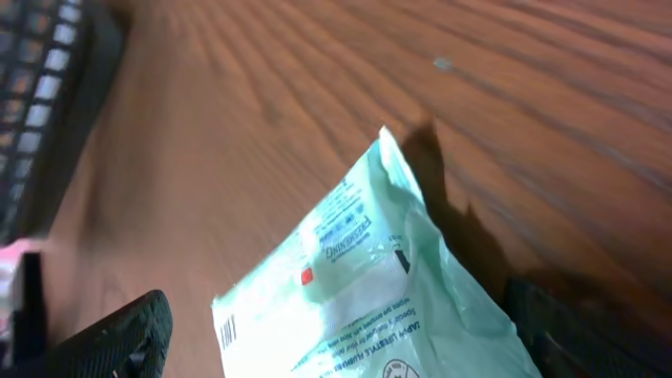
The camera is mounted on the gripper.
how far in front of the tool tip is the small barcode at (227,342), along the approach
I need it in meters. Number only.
0.042
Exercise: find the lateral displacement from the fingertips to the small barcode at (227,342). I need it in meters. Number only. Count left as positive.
0.049
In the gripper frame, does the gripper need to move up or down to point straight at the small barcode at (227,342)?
down
